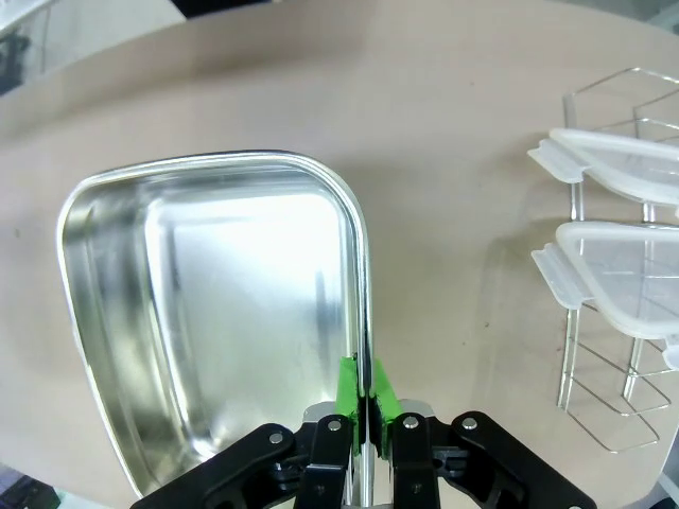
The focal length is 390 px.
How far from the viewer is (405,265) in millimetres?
310

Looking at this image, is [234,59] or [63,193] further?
[63,193]

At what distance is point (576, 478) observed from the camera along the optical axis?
1.002 feet

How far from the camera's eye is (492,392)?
0.312m

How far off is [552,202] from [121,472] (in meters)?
0.623

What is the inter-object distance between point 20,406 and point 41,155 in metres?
0.452

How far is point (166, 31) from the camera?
317mm

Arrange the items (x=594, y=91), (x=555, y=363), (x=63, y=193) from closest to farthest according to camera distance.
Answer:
(x=594, y=91), (x=555, y=363), (x=63, y=193)

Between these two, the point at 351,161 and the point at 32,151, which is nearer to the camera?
the point at 351,161

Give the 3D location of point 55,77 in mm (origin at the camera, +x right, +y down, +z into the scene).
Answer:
(-350, -240, 358)

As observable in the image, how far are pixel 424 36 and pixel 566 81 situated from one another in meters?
0.124

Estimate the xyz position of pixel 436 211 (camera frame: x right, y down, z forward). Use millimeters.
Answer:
(83, -44, 297)

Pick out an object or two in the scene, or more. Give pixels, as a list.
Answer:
- wire rack [616, 391]

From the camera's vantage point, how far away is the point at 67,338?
422 millimetres

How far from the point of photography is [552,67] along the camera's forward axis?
253 millimetres

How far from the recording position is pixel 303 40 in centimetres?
29.4

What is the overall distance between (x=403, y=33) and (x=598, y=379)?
349 millimetres

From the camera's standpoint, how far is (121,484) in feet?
1.497
